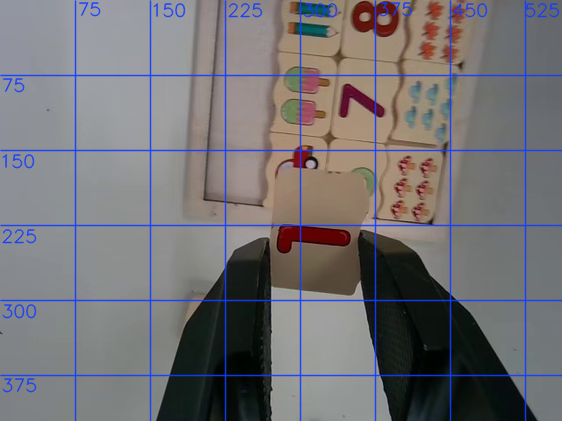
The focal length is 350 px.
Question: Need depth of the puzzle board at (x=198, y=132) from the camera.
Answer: 0.160 metres

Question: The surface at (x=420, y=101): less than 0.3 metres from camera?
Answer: Yes

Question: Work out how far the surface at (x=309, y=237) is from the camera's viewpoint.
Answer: 0.095 metres

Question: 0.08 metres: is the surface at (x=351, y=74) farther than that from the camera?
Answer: Yes

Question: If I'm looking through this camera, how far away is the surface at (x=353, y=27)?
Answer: 0.151 metres

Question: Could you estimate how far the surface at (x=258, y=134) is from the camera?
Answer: 0.160 metres

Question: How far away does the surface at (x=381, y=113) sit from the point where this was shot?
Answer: 0.158 metres

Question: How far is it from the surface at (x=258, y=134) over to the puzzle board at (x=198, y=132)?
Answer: 0.028 metres

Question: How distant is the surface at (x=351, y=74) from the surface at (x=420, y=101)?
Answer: 0.034 metres

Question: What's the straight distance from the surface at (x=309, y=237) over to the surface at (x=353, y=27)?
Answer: 0.107 metres

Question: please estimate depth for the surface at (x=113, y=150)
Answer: 0.163 metres

